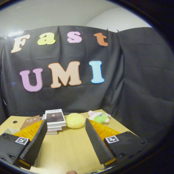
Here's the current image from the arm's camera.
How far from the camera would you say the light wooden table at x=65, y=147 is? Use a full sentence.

Measured from the camera, the light wooden table at x=65, y=147 is 0.348 m away.

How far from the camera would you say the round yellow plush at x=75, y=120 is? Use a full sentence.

Measured from the camera, the round yellow plush at x=75, y=120 is 0.570 m away.

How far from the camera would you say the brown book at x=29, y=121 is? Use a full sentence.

Measured from the camera, the brown book at x=29, y=121 is 0.515 m away.

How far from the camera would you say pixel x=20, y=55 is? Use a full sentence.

Measured from the camera, pixel x=20, y=55 is 0.685 m away.

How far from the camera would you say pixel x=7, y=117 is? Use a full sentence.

Measured from the camera, pixel x=7, y=117 is 0.612 m away.

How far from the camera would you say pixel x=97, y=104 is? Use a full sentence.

Measured from the camera, pixel x=97, y=104 is 1.025 m away.

